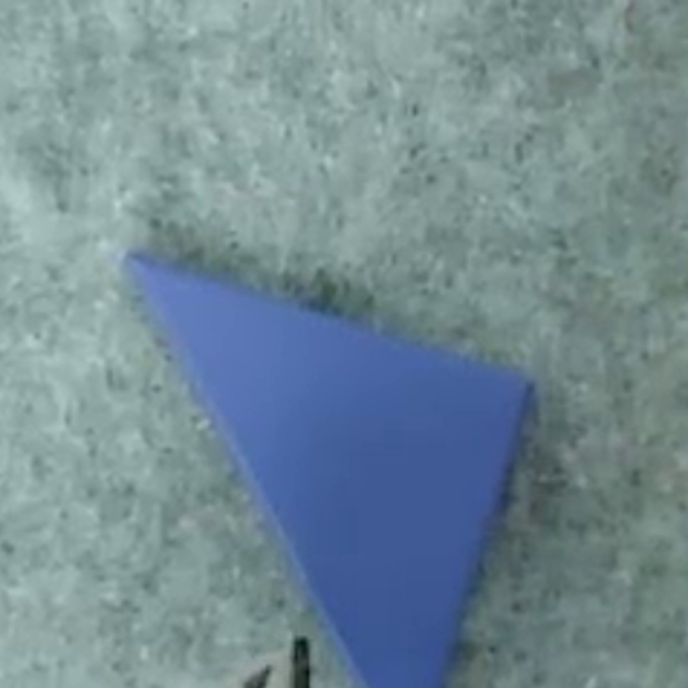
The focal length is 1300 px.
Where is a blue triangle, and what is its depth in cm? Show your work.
Pixel: (351, 437)
Opposite edges: (269, 514), (523, 375)
Size in pixels = sqrt((523 - 269)^2 + (514 - 375)^2) = 290 px
Physical size ≈ 3.3 cm
Distance from the camera = focal length * physical size / size in pixels = 1300 * 3.3 / 290 = 14.8 cm
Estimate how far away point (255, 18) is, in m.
0.154
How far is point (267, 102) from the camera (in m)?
0.155
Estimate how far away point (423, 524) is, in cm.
14.8
